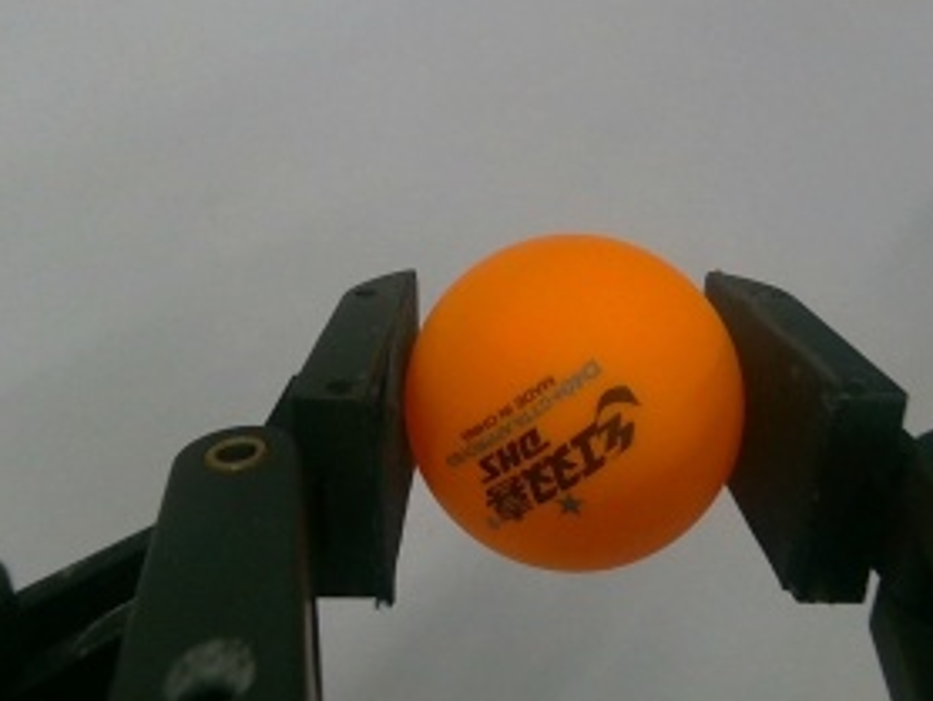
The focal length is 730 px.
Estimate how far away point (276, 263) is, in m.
0.20
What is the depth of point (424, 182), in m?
0.22
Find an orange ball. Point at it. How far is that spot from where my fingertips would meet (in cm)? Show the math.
Where the fingertips would meet: pixel (548, 370), depth ~ 11.4 cm
Orange ball: pixel (575, 400), depth ~ 7.9 cm
Ahead = object depth - fingertip depth = 7.9 - 11.4 = -3.5 cm
Right of the fingertips ~ 0.0 cm
Down from the fingertips ~ 0.1 cm
Total distance = sqrt(ahead**2 + right**2 + down**2) = sqrt((-3.5)**2 + 0.0**2 + 0.1**2) = 3.5 cm
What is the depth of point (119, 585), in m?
0.07
